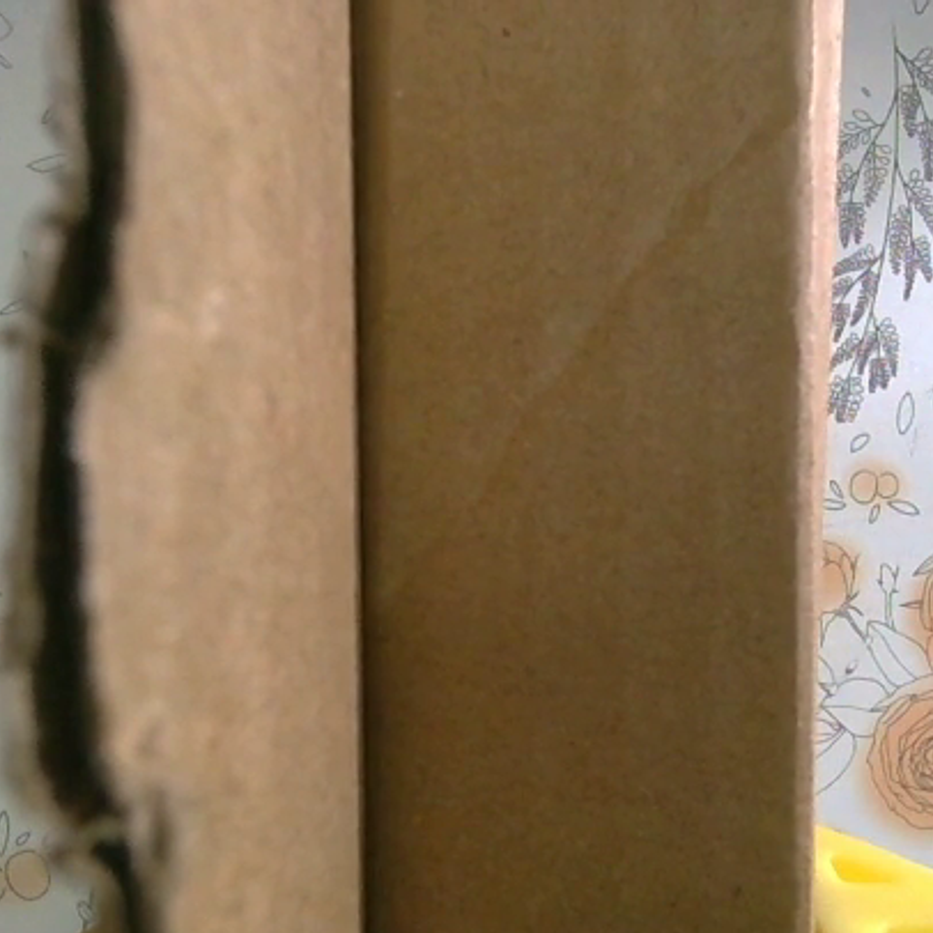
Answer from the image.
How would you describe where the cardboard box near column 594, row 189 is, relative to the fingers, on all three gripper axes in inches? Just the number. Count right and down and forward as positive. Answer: (0.0, -2.7, -0.1)
